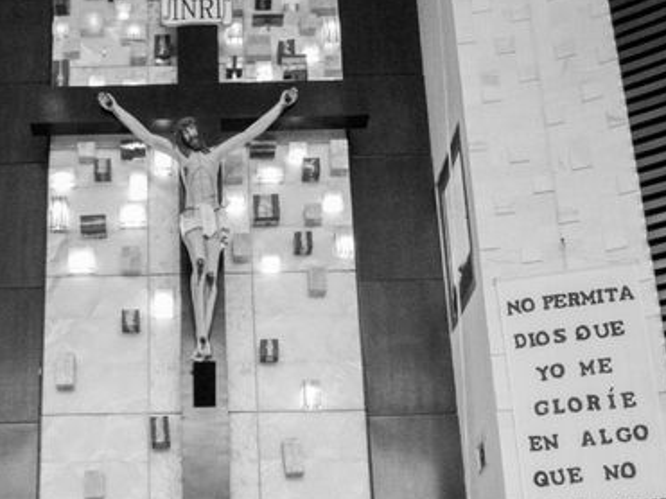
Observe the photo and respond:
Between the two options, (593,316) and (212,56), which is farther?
(212,56)

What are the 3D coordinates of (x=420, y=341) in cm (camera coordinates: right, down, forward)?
(60, 64, 865)

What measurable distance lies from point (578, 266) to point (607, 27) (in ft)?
5.44

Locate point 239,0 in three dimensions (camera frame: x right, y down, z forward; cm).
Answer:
(-72, -190, 963)

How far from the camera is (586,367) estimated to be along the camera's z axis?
699cm

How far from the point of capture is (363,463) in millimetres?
8228

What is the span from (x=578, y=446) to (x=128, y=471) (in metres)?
2.99

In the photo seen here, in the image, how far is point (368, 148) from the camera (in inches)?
365

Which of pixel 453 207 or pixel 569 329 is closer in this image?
pixel 569 329

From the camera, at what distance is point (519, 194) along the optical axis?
7609 millimetres

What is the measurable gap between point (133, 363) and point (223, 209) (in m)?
1.21

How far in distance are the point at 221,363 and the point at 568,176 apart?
2547 millimetres

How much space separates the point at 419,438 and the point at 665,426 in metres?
1.98

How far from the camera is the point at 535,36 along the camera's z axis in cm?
807

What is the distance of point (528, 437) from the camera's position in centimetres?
691

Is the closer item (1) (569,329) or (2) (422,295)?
(1) (569,329)

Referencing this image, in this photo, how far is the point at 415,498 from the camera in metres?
8.20

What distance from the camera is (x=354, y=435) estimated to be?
832 cm

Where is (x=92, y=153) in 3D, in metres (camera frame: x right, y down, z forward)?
(-1.74, -0.69, 8.99)

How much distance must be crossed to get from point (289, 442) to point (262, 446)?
0.19 metres

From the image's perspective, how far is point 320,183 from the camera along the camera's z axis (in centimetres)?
909
